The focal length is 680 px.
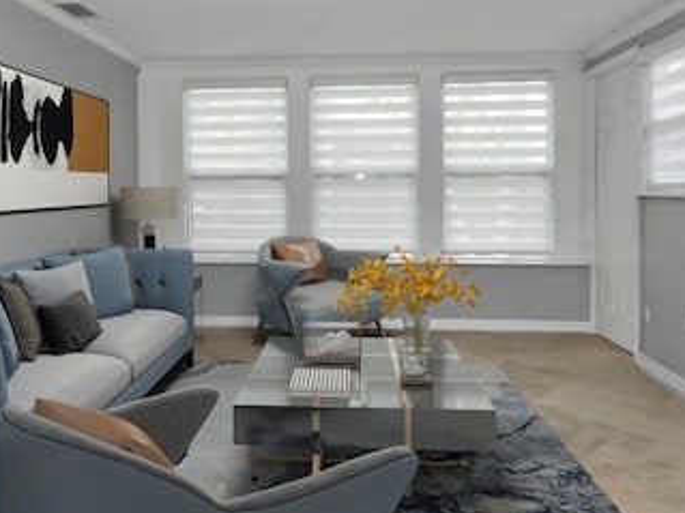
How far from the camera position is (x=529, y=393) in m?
4.31

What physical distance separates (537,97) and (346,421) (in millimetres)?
4217

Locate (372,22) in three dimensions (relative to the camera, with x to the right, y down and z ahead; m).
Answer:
(0.21, -1.65, 4.74)

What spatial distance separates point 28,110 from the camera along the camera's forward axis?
404 centimetres

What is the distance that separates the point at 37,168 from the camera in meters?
4.18

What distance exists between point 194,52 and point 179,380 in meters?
2.83

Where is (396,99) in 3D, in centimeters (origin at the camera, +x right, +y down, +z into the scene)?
(47, -141, 606)

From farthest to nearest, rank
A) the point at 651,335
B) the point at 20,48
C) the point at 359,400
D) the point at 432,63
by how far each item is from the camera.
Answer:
the point at 432,63, the point at 651,335, the point at 20,48, the point at 359,400

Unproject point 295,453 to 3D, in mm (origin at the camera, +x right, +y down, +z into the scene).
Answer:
(-208, 839, 2992)

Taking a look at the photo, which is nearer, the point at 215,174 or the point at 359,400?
the point at 359,400

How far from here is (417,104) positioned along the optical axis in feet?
19.8

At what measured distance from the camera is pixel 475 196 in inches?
241

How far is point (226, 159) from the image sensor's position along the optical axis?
6.19m

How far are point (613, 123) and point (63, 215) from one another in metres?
4.25

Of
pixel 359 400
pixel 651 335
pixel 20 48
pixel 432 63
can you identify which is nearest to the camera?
pixel 359 400

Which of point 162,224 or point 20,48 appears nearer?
point 20,48

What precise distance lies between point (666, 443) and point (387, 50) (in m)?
3.59

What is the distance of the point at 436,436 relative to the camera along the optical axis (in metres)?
2.72

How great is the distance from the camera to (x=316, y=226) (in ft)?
20.3

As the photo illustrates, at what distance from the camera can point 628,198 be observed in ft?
17.2

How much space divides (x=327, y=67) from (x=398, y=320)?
7.57 feet

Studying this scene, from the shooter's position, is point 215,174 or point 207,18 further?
point 215,174

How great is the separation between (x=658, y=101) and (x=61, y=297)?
3.97 m
